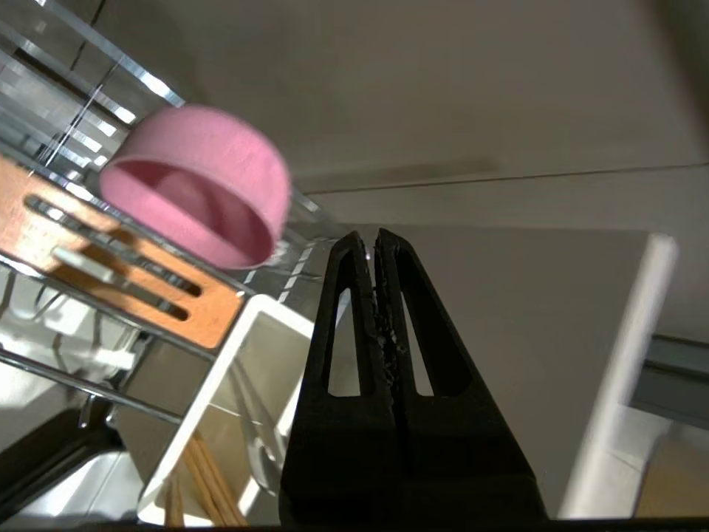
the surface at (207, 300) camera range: 30.7 cm.
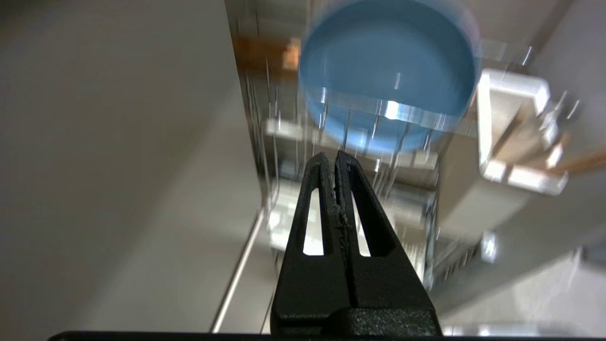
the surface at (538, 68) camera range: 48.3 cm.
